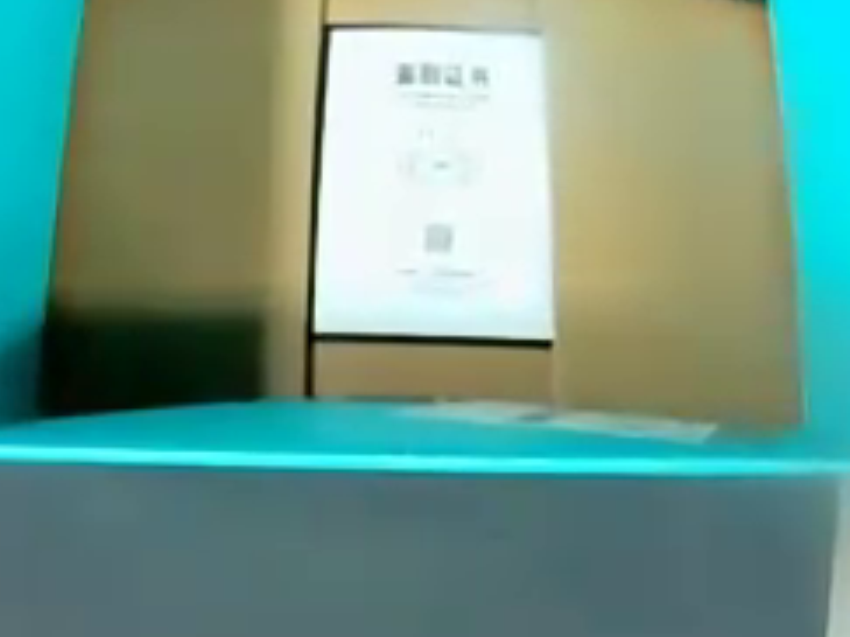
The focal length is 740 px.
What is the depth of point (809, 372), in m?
0.336
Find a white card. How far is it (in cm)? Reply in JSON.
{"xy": [431, 138], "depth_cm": 34.6}
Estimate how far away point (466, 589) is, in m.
0.352
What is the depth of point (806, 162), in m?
0.327
